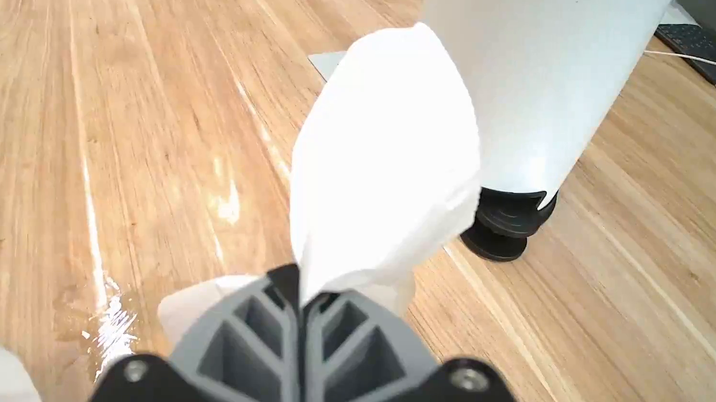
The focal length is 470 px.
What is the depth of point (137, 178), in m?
0.396
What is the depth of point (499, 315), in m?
0.339
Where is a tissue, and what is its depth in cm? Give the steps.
Location: (383, 160)
Edges: (291, 164), (479, 171)
Span in pixels = sqrt((479 - 291)^2 + (171 - 164)^2) = 188 px
Real span ≈ 5.1 cm
Distance from the camera = focal length * real span / span in pixels = 470 * 5.1 / 188 = 12.8 cm
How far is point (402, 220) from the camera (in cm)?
11.7
